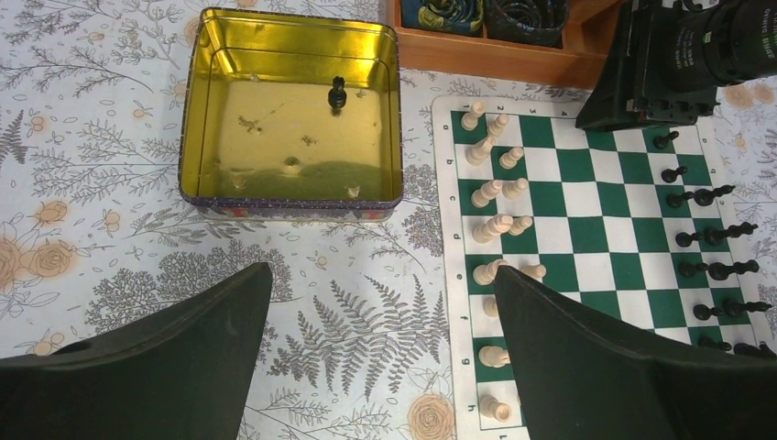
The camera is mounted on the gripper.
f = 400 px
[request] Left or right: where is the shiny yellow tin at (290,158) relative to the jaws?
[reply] left
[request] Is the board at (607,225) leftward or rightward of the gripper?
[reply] right
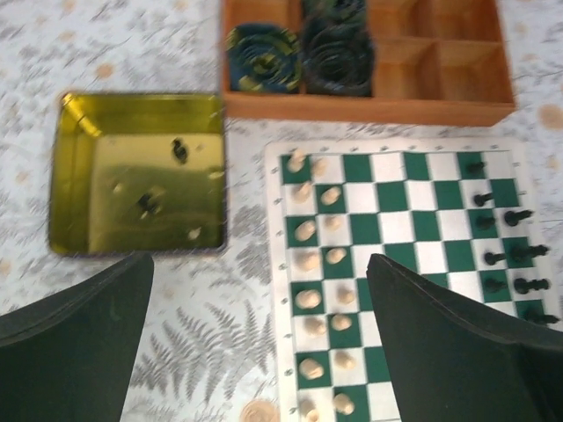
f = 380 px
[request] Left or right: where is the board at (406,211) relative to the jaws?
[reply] right
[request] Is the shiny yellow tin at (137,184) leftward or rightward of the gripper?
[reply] left
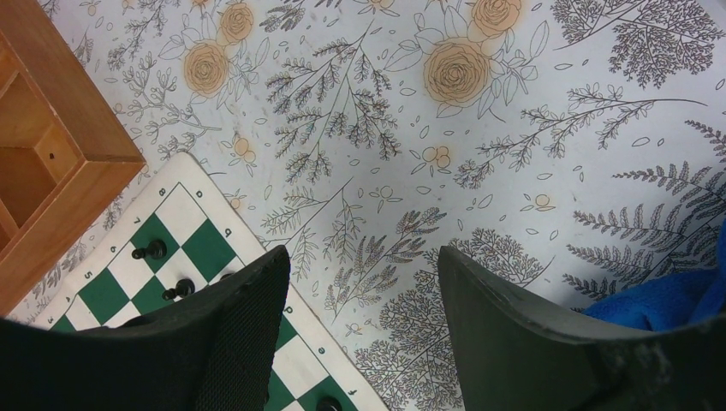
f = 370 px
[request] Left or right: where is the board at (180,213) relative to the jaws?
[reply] left
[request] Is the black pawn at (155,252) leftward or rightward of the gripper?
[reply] left
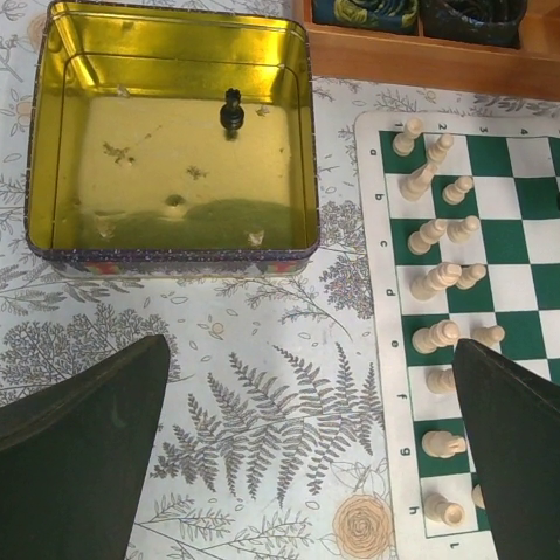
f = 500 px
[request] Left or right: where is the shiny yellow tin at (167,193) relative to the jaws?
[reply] left
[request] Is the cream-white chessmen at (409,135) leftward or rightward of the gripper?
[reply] right
